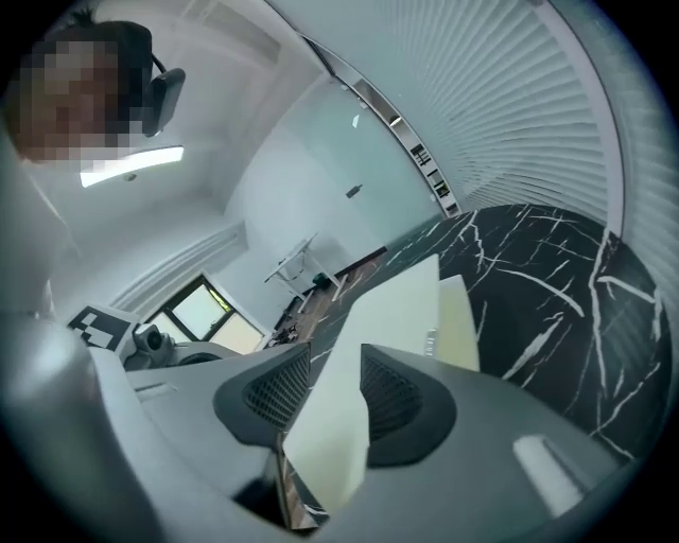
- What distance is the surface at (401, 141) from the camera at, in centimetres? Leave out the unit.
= 149.0
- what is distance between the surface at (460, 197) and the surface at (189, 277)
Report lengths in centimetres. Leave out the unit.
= 354.3
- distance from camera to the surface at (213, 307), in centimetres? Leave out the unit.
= 247.1
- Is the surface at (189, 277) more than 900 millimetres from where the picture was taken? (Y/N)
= Y
